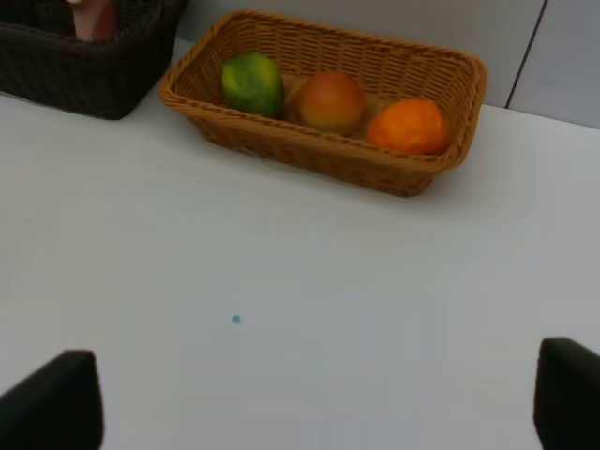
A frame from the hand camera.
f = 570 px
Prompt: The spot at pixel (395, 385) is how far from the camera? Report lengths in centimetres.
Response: 40.8

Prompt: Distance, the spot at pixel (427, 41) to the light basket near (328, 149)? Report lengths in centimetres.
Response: 19.7

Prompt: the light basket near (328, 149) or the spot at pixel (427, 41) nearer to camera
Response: light basket near (328, 149)

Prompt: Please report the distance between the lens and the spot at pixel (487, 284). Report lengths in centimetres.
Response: 47.4

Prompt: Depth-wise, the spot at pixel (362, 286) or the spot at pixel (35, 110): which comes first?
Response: spot at pixel (362, 286)

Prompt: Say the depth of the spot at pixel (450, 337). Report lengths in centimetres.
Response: 43.7

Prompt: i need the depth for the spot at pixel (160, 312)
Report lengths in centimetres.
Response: 43.6

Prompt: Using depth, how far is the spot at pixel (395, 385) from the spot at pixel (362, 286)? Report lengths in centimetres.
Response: 8.8

